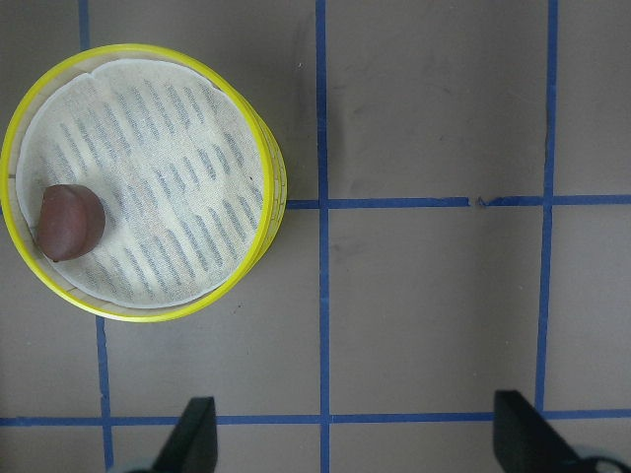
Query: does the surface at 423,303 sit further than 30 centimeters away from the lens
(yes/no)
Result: yes
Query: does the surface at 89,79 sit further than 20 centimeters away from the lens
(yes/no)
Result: yes
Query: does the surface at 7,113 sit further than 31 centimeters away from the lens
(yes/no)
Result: yes
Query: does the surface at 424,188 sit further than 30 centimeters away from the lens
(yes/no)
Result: yes
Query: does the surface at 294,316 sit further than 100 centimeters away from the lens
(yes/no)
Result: no
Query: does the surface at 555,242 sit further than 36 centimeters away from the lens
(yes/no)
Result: yes
